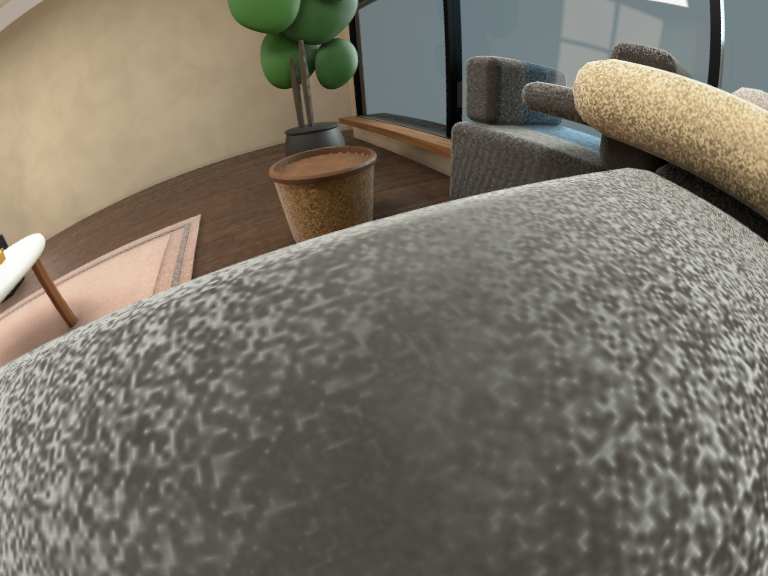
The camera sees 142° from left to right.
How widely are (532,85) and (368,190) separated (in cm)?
67.7

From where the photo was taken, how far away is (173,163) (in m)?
2.56

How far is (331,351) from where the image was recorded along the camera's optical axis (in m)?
0.08

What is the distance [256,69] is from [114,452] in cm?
351.3

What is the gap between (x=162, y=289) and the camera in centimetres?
100.6

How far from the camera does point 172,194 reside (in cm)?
209.8

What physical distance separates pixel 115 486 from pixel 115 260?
185.9 cm

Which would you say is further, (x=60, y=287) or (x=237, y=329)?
(x=60, y=287)

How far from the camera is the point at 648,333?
0.235ft

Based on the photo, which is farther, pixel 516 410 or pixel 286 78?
pixel 286 78

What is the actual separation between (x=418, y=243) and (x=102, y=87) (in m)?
3.78

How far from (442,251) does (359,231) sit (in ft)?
0.14

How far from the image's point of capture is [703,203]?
0.534 feet

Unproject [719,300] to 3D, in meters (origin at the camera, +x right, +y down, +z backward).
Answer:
(0.145, 0.005, -0.076)

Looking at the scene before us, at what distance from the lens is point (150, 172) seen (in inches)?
97.07

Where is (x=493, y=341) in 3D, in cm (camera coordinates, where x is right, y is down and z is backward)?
(2.9, 1.4, -7.7)

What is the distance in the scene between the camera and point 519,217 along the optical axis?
0.13m

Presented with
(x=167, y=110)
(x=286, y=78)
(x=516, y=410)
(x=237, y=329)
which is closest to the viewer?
(x=516, y=410)

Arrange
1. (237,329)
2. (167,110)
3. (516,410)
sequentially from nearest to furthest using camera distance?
(516,410)
(237,329)
(167,110)

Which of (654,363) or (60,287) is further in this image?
(60,287)

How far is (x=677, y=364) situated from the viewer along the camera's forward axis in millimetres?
61

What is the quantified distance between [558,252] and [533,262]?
16mm

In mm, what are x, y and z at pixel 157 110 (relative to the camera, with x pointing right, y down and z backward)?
(-2282, -1789, -2158)
